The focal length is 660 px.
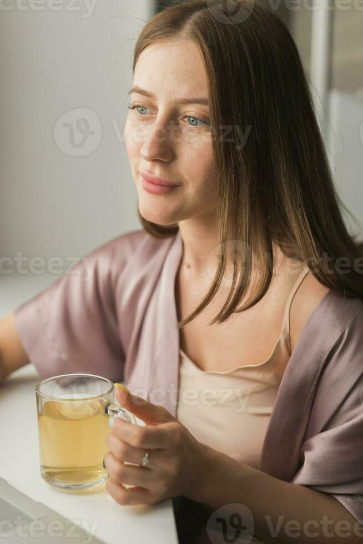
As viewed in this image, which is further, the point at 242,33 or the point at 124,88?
the point at 124,88

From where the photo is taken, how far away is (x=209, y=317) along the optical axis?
92cm

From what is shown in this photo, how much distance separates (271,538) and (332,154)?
1257mm

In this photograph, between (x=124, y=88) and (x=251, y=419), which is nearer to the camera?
(x=251, y=419)

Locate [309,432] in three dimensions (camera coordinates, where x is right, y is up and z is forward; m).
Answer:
(0.16, -0.20, 0.82)

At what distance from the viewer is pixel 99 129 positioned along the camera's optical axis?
65.3 inches

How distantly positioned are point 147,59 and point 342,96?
3.39ft

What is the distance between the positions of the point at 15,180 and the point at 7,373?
0.78 metres

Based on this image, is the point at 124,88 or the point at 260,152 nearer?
the point at 260,152

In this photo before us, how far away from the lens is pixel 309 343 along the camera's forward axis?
80 cm

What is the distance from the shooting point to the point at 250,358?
87 centimetres

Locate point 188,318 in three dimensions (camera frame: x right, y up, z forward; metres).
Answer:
(0.01, -0.06, 0.85)

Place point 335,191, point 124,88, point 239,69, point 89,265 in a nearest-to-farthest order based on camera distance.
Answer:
1. point 239,69
2. point 335,191
3. point 89,265
4. point 124,88

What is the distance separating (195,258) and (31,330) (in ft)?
0.96

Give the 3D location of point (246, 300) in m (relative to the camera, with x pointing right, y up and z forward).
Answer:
(0.09, -0.04, 0.87)

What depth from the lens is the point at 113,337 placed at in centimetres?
105

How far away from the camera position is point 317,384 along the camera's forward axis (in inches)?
31.8

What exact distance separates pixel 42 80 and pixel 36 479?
114 cm

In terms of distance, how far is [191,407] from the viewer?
887 mm

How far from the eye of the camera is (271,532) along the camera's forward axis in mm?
766

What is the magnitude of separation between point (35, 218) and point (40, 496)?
43.5 inches

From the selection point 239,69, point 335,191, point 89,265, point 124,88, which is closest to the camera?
point 239,69

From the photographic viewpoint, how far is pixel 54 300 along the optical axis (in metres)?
1.05
